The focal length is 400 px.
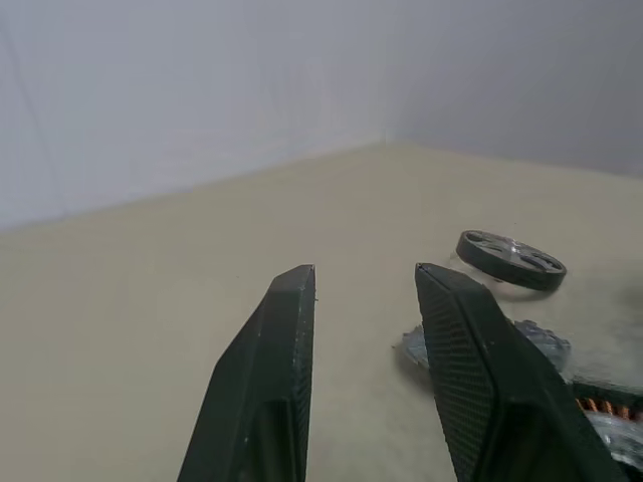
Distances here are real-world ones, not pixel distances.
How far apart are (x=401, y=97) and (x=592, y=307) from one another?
26.08 inches

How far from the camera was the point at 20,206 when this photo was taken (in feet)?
1.491

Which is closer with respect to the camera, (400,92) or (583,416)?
(583,416)

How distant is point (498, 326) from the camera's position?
0.226 ft

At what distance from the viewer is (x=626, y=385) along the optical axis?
0.206m

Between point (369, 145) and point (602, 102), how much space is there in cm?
53.2

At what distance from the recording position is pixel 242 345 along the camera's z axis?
0.069m

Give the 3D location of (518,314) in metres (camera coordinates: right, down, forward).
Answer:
(0.133, 0.048, 0.268)

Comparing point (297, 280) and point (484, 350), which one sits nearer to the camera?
point (484, 350)

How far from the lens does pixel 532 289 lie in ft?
0.964

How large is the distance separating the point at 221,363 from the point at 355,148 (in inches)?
30.77

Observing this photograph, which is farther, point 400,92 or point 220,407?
point 400,92

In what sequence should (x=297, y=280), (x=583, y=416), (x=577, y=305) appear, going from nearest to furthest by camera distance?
(x=583, y=416), (x=297, y=280), (x=577, y=305)

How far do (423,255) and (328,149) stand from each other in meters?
0.474

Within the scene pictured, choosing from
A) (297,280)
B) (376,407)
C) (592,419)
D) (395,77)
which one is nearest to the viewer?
(297,280)

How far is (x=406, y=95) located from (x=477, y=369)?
85.3 cm

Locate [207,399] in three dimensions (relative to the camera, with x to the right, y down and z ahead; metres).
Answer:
(-0.019, 0.025, 0.063)

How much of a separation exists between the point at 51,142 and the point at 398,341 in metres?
0.450

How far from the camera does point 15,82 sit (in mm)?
409

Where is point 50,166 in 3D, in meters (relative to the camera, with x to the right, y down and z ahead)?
(-0.323, -0.093, 0.456)

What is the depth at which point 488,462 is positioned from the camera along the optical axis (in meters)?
0.064

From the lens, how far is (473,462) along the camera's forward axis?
0.218 ft

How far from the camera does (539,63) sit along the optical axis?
0.848 meters
